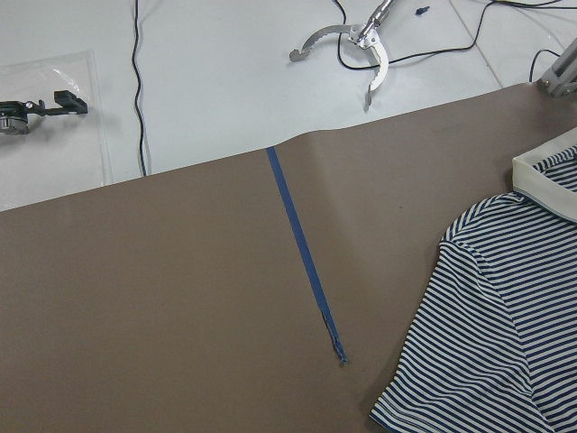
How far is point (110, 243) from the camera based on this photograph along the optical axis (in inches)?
17.49

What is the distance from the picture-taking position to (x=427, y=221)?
46.9 cm

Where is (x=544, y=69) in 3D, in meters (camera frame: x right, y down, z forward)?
(0.420, -0.246, 0.688)

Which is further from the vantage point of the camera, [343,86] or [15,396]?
[343,86]

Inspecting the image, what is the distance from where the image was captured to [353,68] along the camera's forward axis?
67.3cm

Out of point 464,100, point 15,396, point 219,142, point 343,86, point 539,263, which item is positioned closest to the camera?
point 15,396

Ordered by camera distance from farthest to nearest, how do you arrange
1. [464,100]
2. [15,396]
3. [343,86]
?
[343,86] > [464,100] > [15,396]

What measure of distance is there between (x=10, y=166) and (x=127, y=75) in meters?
0.213

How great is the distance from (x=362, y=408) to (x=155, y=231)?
0.275 m

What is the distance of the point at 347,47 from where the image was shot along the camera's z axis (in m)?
0.688

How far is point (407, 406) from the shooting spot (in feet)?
1.297

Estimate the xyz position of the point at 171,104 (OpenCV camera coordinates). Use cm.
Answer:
(-17.6, -17.2, 62.9)

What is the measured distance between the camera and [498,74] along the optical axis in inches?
26.83

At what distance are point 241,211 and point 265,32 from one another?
37.6 cm

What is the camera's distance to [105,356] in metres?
0.402

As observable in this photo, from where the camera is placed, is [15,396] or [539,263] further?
[539,263]

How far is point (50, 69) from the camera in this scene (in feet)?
2.101

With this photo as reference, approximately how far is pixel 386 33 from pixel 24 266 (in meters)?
0.628

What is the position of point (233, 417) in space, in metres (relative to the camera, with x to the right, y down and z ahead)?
(-0.051, 0.183, 0.386)

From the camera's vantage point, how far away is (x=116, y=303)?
0.422 meters

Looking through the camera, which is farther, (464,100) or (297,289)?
(464,100)

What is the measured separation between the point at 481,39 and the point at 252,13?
0.390 meters

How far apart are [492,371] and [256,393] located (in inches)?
9.08
